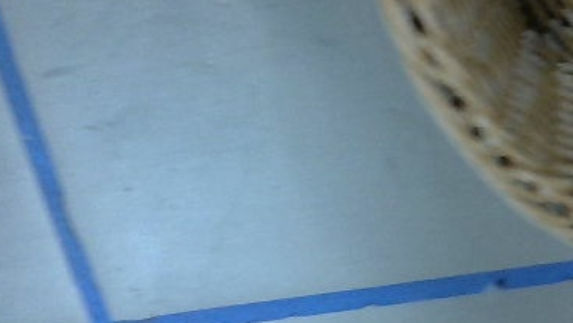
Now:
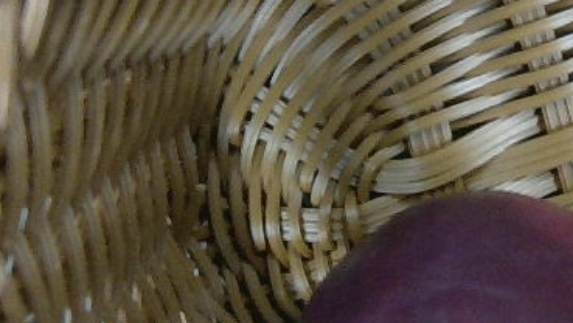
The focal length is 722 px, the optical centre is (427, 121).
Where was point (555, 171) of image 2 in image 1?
out of view
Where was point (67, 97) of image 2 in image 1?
out of view
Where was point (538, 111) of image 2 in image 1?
out of view
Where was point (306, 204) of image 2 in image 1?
out of view
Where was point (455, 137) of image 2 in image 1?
out of view
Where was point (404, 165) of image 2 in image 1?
out of view
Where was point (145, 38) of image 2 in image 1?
out of view
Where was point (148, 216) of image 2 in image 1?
out of view
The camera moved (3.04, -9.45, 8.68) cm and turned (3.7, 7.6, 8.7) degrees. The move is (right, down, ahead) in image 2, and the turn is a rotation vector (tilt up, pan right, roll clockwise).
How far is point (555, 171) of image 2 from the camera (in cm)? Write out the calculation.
In image 1: out of view, so can't triangulate
Depth: about 18.4 cm
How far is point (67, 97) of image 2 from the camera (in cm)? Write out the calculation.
In image 1: out of view, so can't triangulate
Depth: about 12.4 cm
